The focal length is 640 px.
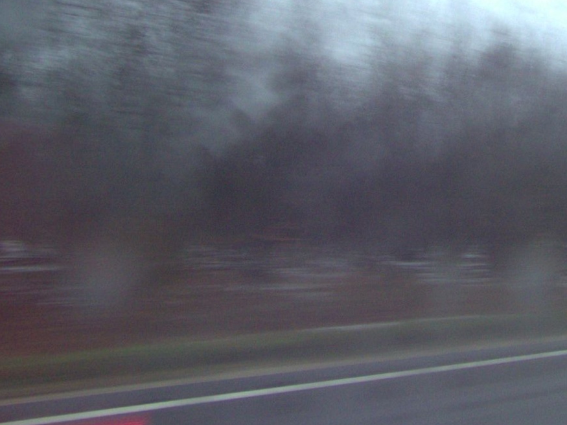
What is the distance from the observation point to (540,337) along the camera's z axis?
299 inches

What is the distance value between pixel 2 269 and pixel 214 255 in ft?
2.16

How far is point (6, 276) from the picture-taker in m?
2.00

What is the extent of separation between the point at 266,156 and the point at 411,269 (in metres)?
4.50

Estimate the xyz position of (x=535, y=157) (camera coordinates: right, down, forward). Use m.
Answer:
(9.16, -1.92, 22.30)

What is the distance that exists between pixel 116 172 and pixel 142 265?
0.33m

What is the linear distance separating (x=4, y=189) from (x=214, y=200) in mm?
646

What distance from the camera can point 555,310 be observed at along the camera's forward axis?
8.75m

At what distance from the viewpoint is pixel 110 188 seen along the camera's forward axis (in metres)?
2.21

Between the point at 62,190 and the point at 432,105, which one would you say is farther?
the point at 432,105

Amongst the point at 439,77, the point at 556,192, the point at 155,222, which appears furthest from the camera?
the point at 556,192

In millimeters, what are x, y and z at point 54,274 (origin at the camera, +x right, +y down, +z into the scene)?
(-695, 183, 2069)

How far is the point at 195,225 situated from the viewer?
2302 millimetres

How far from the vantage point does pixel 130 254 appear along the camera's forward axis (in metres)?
2.19

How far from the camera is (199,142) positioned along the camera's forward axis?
2.36 m

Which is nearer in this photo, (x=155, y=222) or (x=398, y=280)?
(x=155, y=222)

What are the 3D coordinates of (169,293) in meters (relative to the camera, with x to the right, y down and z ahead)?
(-0.38, 0.26, 2.22)

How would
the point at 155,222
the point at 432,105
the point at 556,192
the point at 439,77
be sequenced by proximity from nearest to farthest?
the point at 155,222 → the point at 432,105 → the point at 439,77 → the point at 556,192

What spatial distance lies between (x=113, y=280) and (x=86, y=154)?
42cm

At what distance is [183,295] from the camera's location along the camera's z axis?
2248 millimetres

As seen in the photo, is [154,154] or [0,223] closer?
[0,223]

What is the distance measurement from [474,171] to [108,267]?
16.3 metres

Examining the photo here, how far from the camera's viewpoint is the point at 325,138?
558 inches
